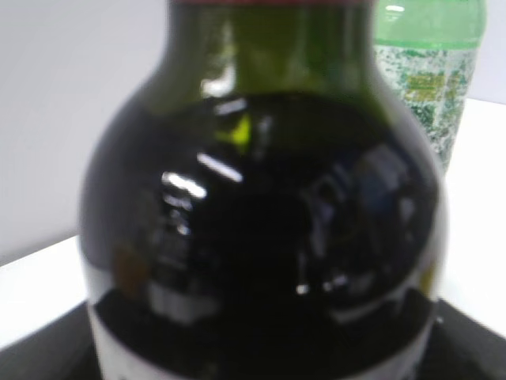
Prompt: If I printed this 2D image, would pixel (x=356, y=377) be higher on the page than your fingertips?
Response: No.

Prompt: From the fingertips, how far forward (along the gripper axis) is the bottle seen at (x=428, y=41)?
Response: 62 mm.

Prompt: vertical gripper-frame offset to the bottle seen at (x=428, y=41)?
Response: 69 mm up.

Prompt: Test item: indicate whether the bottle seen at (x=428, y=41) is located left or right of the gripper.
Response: Right.

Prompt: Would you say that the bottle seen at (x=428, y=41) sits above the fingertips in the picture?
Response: Yes.

